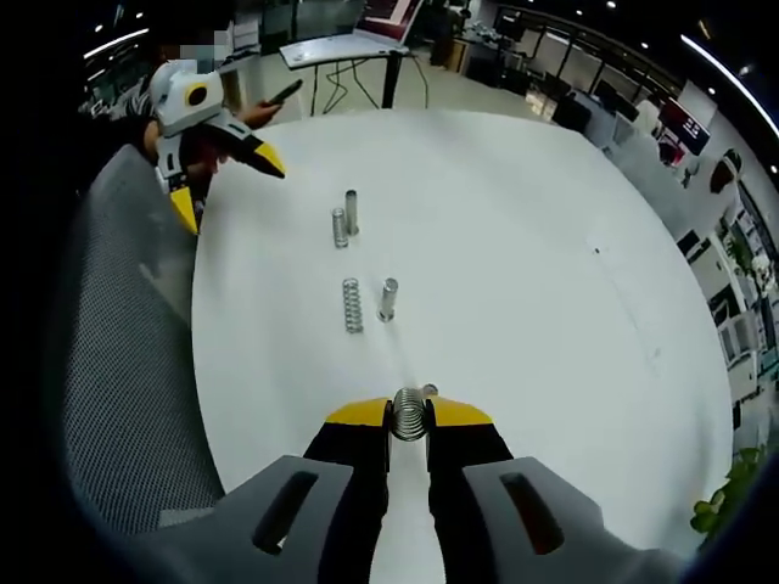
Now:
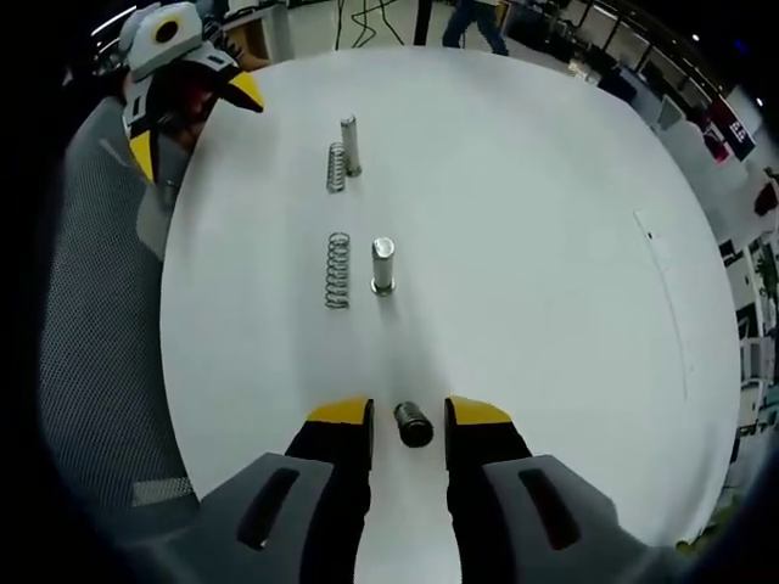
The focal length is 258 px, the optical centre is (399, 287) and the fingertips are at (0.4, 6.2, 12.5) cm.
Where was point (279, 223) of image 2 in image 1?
[299, 271]
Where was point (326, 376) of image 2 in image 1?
[351, 386]
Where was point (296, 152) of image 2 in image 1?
[303, 213]
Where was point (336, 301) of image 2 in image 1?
[354, 328]
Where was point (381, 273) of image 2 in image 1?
[386, 304]
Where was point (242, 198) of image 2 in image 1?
[263, 250]
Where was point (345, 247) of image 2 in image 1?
[355, 288]
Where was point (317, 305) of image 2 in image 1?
[339, 333]
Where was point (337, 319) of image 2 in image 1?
[355, 341]
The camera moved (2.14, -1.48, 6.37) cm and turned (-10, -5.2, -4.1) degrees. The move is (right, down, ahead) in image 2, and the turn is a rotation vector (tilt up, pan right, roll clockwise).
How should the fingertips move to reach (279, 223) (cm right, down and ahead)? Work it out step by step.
Match in image 1: (299, 271)
Lens distortion: too large to triangulate
Depth ≈ 19.4 cm
Right of the camera ≈ -10.0 cm
Down from the camera ≈ -5.3 cm
Offset = (right, down, depth) - fingertips = (-10.0, -5.3, 19.4) - (0.4, 6.2, 12.5) = (-10.4, -11.5, 6.9) cm
Between the fingers? no
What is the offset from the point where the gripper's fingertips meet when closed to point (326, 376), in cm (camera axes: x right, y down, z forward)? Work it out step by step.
Match in image 1: (351, 386)
Lens distortion: small
Corrected for the turn = (351, 386) rotated by (10, 5.2, 4.1) degrees = (372, 334)
Disparity in x = 372 - 326 = 46 px
Pixels from centre = 372 - 399 = -27 px
Depth = (focal length × move right - pixels from centre × move ahead) / disparity = (258 × 2.14 - (-27) × 6.37) / 46 = (552.12 - (-171.99)) / 46 = 724.11 / 46 = 15.7 cm
Right of the camera ≈ -4.8 cm
Down from the camera ≈ 5.9 cm
Offset = (right, down, depth) - fingertips = (-4.8, 5.9, 15.7) - (0.4, 6.2, 12.5) = (-5.2, -0.3, 3.2) cm
Between the fingers? no
